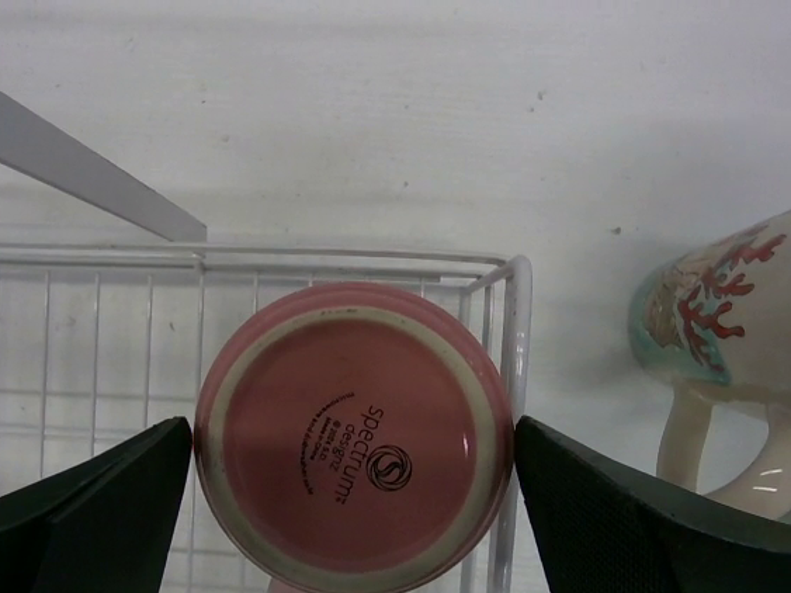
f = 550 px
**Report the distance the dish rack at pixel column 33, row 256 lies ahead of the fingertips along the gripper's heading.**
That'd be 0.158 meters.

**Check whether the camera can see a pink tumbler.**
Yes

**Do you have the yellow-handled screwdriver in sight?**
No

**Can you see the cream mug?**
Yes

